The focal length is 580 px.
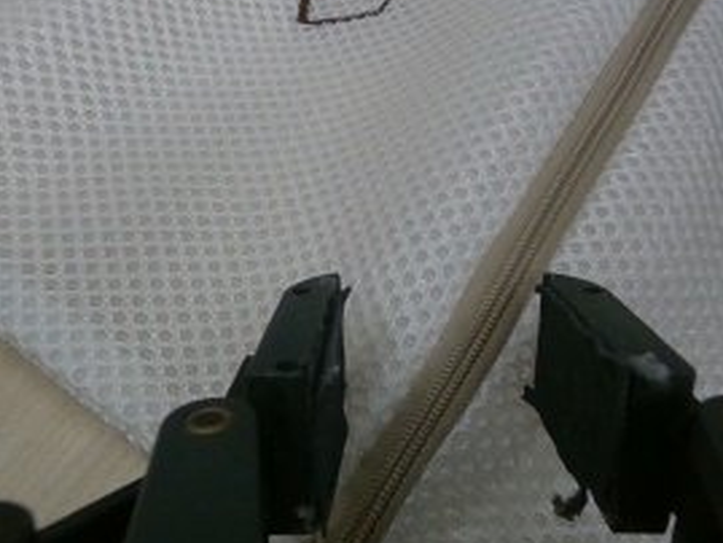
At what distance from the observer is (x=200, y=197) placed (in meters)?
0.134

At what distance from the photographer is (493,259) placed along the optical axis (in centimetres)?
11.3

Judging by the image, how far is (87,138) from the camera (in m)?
0.134

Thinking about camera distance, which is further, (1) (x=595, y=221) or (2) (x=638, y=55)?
(2) (x=638, y=55)

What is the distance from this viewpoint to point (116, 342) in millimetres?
110

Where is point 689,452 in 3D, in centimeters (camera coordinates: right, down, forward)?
(3.9, 2.2, 6.7)

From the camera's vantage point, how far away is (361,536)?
95mm

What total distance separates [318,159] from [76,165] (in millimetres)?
54

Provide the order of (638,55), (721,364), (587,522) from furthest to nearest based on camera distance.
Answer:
(638,55), (721,364), (587,522)

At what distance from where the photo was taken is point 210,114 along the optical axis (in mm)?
151

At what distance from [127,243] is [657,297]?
0.361ft

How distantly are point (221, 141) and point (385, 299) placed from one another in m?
0.064

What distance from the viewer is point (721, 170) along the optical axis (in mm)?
142

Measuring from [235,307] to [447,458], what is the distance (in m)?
0.051

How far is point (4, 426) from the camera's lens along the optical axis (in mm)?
120

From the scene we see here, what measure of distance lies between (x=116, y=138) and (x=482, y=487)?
11.0cm

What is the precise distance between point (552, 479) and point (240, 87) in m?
0.123

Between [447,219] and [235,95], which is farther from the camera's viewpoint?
[235,95]

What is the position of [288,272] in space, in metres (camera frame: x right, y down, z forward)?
(-0.015, 0.000, 0.125)

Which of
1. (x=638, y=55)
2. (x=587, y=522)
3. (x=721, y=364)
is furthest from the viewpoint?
(x=638, y=55)

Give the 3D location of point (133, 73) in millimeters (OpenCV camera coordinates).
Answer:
(-57, -49, 148)

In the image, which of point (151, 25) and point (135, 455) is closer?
point (135, 455)

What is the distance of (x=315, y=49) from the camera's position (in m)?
0.166
